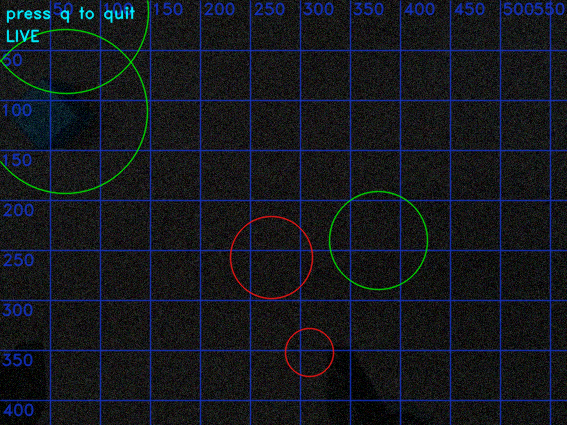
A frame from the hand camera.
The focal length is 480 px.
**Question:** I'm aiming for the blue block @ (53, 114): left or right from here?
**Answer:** Confirmed: left.

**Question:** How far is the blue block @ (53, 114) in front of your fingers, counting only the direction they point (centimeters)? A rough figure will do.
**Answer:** About 28 centimeters.

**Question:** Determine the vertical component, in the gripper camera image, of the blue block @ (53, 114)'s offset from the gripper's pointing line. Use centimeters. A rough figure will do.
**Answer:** About 9 centimeters up.

